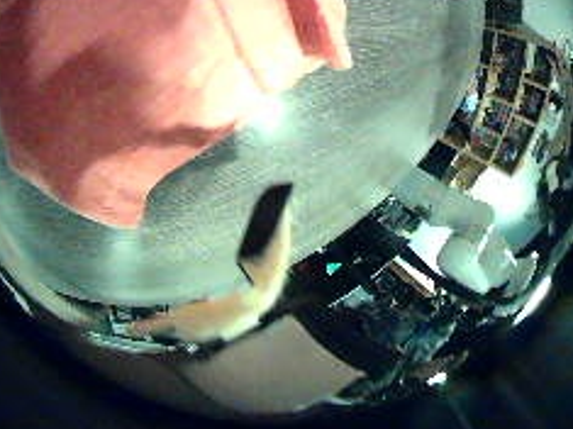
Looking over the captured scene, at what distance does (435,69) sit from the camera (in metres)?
0.138

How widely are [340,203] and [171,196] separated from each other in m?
0.158

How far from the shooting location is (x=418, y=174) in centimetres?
39.5

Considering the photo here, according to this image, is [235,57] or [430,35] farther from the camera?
[430,35]

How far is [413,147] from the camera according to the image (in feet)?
0.772

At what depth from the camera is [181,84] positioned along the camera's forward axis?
44mm

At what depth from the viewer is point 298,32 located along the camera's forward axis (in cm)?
4.5

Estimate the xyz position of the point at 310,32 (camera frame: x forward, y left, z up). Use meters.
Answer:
(0.043, -0.011, 0.062)

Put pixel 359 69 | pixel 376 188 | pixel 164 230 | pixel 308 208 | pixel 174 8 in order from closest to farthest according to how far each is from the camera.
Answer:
pixel 174 8
pixel 359 69
pixel 164 230
pixel 308 208
pixel 376 188

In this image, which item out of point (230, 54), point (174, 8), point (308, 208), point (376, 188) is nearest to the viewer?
point (174, 8)

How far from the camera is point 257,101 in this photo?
6.7cm

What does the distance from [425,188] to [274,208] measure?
0.396 metres

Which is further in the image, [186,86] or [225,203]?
[225,203]

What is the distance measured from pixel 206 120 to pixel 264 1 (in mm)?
51

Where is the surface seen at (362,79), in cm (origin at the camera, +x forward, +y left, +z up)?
(9.1, -5.2, 7.8)

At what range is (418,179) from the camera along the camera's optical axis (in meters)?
0.395

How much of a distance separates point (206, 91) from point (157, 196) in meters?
0.067

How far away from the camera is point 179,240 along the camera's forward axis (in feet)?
0.425

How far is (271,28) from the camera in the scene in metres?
0.040

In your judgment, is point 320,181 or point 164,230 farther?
point 320,181

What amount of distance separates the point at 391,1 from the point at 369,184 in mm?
187

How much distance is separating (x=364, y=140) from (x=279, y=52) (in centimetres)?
11.5

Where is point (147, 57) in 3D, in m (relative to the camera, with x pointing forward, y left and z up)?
(0.033, 0.044, 0.040)
